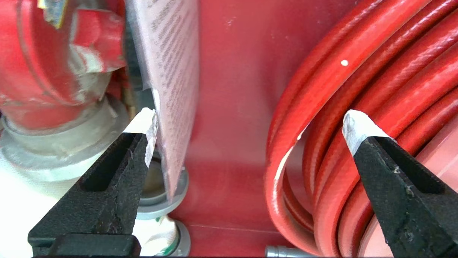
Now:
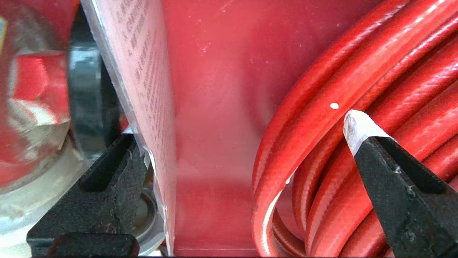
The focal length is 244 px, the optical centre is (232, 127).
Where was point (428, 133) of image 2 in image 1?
[430, 90]
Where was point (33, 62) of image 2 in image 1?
[89, 16]
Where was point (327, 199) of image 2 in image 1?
[335, 160]
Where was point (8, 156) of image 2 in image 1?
[65, 93]
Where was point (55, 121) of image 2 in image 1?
[102, 69]
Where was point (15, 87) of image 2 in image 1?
[75, 34]
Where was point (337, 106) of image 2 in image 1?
[347, 63]
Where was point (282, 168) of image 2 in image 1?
[294, 127]
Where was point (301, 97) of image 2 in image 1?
[315, 63]
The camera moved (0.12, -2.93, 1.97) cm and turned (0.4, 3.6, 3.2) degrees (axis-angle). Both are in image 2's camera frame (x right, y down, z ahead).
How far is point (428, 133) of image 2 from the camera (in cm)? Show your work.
Match in image 1: (430, 90)
Lens distortion: small
Corrected for the turn = (430, 90) rotated by (-0.4, -3.6, -3.2) degrees = (403, 83)
Disparity in y = 83 − 133 = -50 px
Pixels from centre = 83 − 127 = -44 px
Depth = (focal length × move down − pixels from centre × move ahead) / disparity = (244 × (-2.93) − (-44) × 1.97) / (-50) = (-714.92 − (-86.68)) / (-50) = -628.24 / (-50) = 12.6 cm
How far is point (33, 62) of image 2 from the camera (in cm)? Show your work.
Match in image 1: (89, 16)
Lens distortion: small
Corrected for the turn = (89, 16) rotated by (-0.4, -3.6, -3.2) degrees = (62, 22)
Disparity in y = 22 − 62 = -40 px
Pixels from centre = 22 − 127 = -105 px
Depth = (focal length × move down − pixels from centre × move ahead) / disparity = (244 × (-2.93) − (-105) × 1.97) / (-40) = (-714.92 − (-206.85)) / (-40) = -508.07 / (-40) = 12.7 cm
